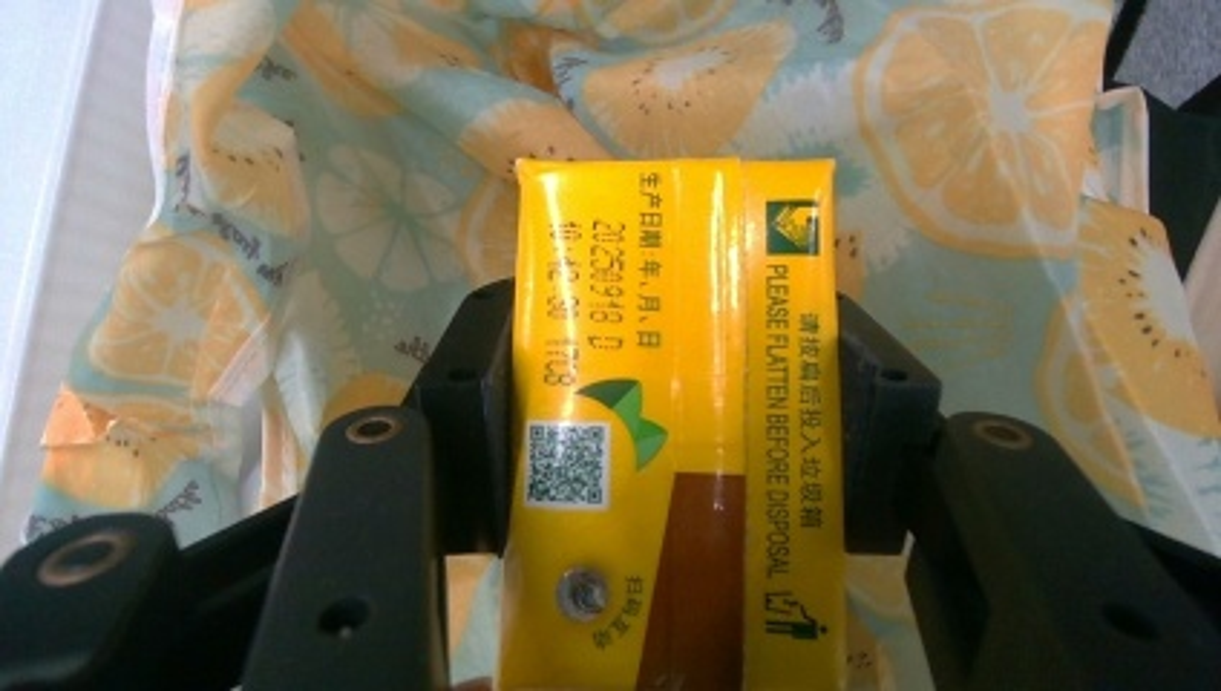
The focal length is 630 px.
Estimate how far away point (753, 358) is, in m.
0.084
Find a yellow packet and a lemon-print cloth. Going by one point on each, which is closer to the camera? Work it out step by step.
Yellow packet: pixel (675, 554), depth ≈ 8.0 cm
Lemon-print cloth: pixel (349, 113), depth ≈ 13.1 cm
Comparison: 8.0 < 13.1
Closer to the camera: yellow packet
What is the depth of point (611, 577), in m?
0.080
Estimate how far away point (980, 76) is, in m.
0.105
